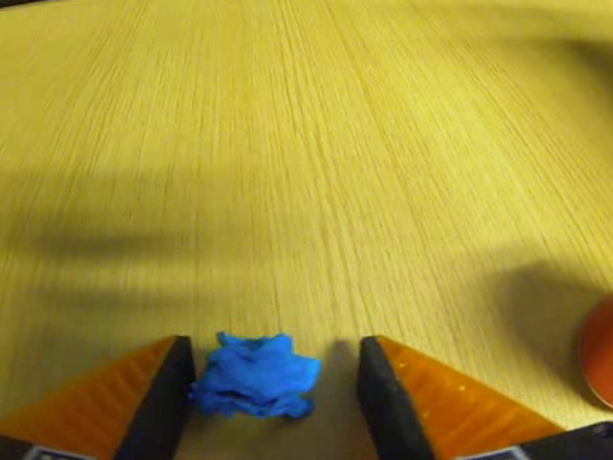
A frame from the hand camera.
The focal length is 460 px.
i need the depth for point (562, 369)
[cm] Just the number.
15.7
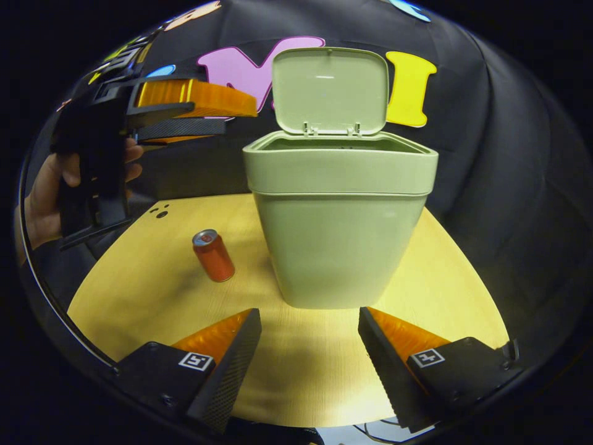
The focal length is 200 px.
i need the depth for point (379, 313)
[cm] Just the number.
12.1
